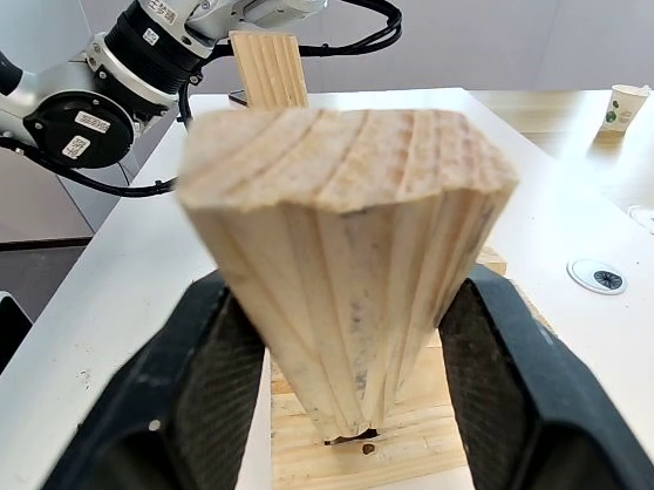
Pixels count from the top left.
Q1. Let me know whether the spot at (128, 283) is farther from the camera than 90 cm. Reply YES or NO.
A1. NO.

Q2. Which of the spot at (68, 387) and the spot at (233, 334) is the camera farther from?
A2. The spot at (68, 387).

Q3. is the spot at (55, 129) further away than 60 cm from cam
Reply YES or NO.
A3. NO.

